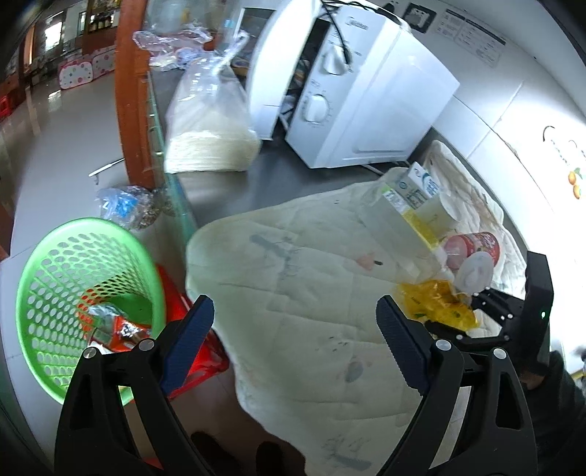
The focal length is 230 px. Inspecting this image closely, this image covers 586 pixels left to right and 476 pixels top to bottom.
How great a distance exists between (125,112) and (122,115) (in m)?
0.022

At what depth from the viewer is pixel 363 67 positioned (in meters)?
0.186

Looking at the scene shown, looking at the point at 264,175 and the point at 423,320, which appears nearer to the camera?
the point at 423,320

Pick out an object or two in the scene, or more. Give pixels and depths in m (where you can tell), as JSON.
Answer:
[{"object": "green mesh basket", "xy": [48, 278]}, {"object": "white microwave", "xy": [352, 95], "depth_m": 0.220}]

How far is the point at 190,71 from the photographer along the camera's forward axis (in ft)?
0.769

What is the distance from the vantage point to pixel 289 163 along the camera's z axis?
32.3cm

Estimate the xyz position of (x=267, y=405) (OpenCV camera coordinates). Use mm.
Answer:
(-24, 148, 158)

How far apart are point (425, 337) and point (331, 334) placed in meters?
0.134

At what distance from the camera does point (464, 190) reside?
14.58 inches

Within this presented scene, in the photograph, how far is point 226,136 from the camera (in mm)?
234

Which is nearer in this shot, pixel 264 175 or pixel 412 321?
pixel 412 321

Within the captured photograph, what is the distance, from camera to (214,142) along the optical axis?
0.770ft

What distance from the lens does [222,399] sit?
2.198 feet

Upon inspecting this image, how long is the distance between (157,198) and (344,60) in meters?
1.129

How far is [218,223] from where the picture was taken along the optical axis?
0.218 metres

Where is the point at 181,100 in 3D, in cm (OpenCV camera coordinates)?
(-15.0, -18.0, 22.8)

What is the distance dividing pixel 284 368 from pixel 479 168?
1.806ft

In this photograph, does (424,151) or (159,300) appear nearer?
(159,300)
